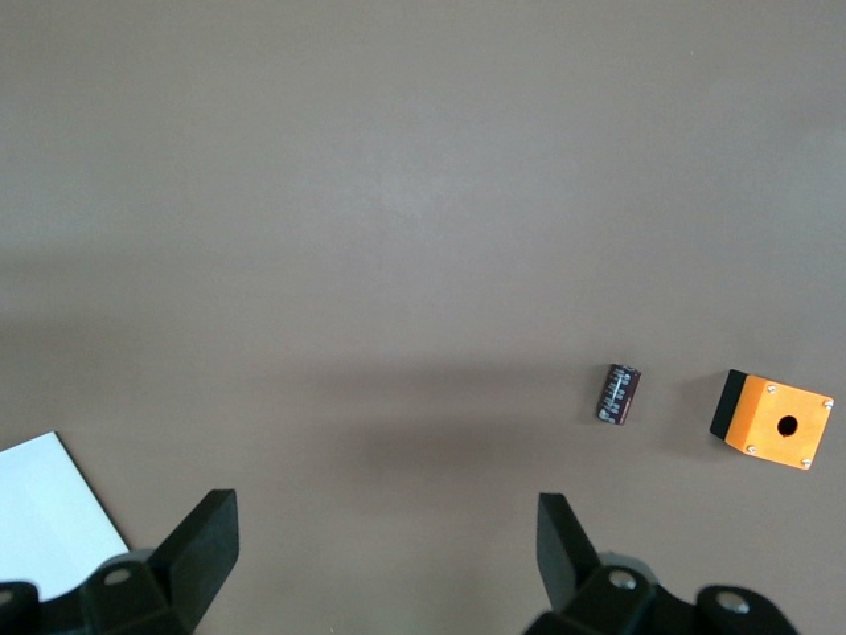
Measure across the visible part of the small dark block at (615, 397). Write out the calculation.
Actual span ≈ 6.6 cm
Edge pixels: (607, 423), (626, 366)
Span in the image = √((626 - 607)² + (423 - 366)²) = 60 px
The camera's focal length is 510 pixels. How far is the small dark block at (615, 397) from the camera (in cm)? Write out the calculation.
Depth = focal length × actual span / span in the image = 510 × 6.6 / 60 = 56.1 cm
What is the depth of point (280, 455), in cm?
58.7
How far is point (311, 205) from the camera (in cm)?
55.5
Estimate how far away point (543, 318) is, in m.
0.566
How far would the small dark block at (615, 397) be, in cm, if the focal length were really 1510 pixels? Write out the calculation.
Depth = focal length × actual span / span in the image = 1510 × 6.6 / 60 = 166.1 cm
